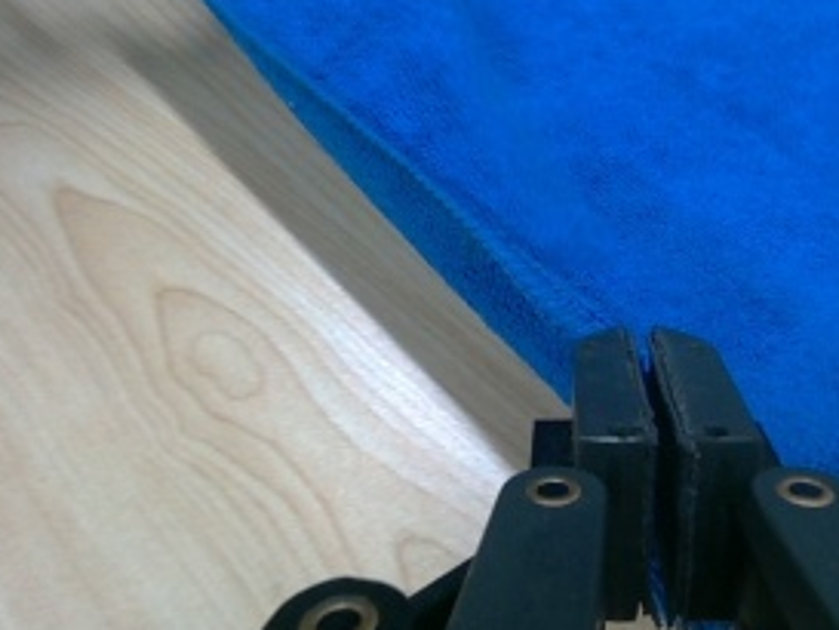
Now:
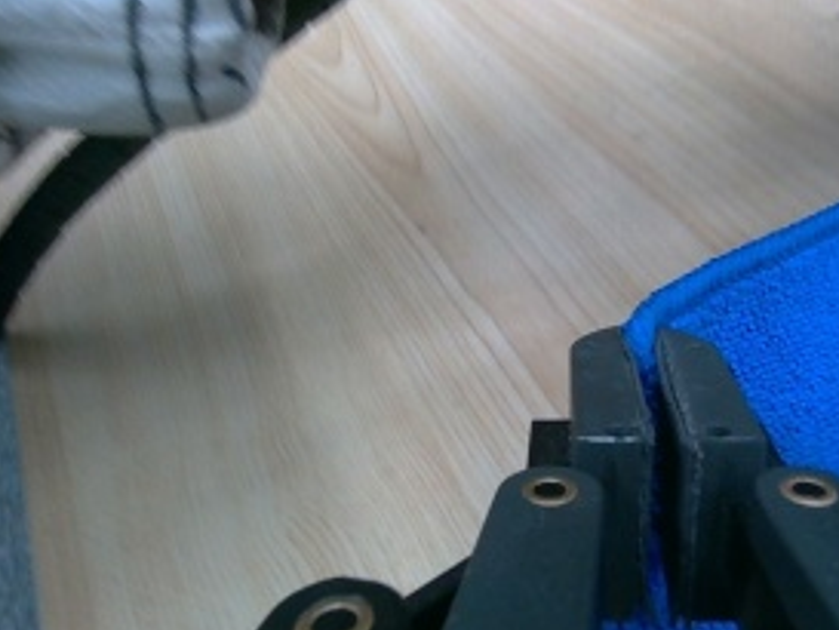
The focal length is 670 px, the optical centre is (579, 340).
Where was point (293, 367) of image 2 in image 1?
out of view
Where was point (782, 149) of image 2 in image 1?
out of view
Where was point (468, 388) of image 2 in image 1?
out of view
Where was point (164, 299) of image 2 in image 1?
out of view
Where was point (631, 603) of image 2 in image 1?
on the gripper
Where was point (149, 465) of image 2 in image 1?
out of view
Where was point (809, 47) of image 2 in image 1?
out of view
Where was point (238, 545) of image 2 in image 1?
out of view
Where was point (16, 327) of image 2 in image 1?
out of view
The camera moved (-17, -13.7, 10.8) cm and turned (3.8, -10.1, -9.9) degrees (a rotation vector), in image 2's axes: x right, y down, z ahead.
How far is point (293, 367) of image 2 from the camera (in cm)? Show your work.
Same point in image 1: out of view, so can't triangulate
Depth: about 17.8 cm
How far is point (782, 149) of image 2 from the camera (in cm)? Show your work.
Same point in image 1: out of view, so can't triangulate
Depth: about 22.4 cm
